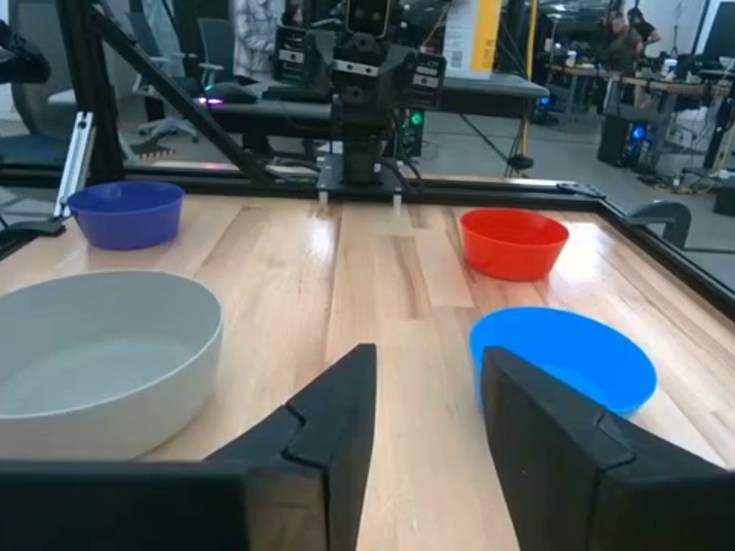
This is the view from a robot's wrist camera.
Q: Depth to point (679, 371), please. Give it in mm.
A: 386 mm
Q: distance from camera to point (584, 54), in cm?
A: 435.7 cm
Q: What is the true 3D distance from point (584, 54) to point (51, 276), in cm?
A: 489.3 cm
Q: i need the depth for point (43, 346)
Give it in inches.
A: 13.6 in
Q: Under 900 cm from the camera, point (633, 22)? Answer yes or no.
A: Yes
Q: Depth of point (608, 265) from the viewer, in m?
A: 0.566 m
